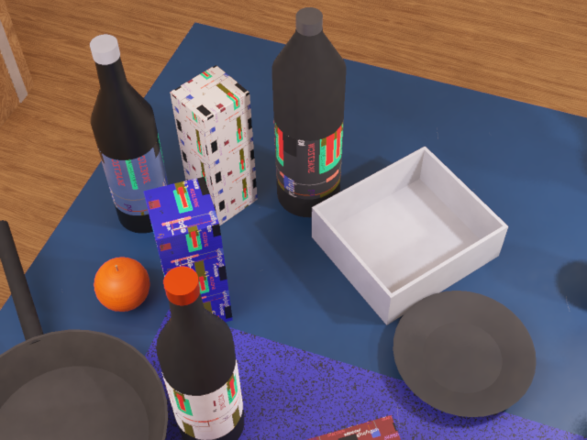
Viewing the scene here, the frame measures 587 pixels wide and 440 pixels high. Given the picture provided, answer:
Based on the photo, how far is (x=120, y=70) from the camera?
940 millimetres

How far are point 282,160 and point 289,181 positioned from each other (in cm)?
3.4

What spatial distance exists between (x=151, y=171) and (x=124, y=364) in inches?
9.45

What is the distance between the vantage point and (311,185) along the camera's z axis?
1092 millimetres

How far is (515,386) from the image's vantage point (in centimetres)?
97.6

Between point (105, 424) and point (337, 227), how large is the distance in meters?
0.40

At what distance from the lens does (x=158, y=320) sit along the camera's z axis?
1052 millimetres

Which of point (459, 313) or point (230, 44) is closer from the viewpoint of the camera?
point (459, 313)

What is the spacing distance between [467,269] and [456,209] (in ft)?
0.33

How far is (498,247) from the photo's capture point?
1.08 m

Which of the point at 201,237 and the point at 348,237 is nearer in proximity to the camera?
the point at 201,237

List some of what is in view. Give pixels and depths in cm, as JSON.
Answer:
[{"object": "box", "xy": [217, 138], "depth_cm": 101.5}]

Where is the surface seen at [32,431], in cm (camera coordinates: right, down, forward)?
(-30.0, 24.3, 96.1)

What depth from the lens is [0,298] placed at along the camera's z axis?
179.0cm

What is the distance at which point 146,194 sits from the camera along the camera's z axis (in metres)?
0.91

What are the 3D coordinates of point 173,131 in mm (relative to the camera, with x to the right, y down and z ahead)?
(-178, -132, 1247)

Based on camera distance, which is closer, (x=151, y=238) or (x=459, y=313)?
(x=459, y=313)

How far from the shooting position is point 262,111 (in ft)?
4.17
